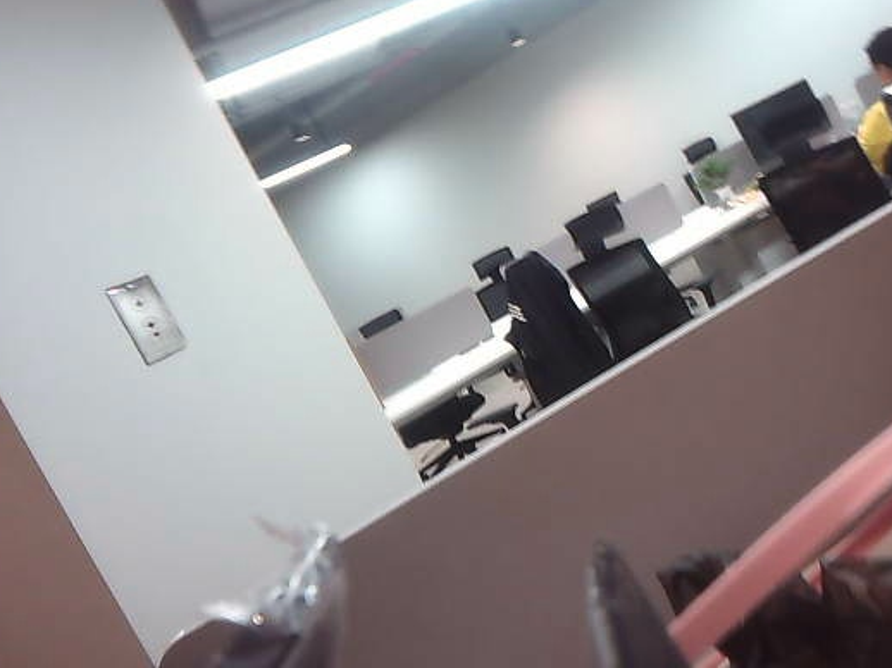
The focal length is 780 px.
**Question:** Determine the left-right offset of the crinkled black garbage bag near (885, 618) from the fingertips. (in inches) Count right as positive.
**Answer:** 6.3

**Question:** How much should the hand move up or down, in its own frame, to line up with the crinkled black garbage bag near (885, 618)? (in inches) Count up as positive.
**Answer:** -9.0

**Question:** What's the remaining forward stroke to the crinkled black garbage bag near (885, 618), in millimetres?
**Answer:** 162

